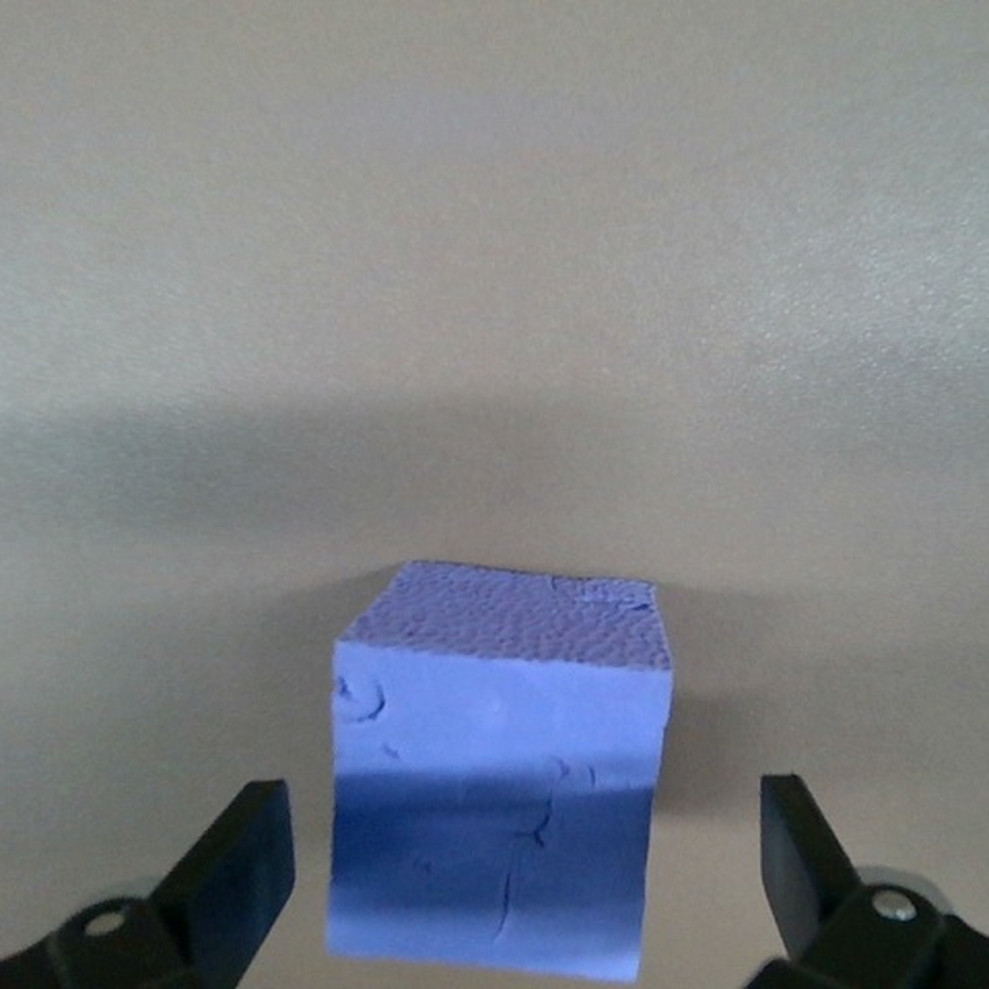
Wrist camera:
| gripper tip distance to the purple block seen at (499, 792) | 3.0 cm |
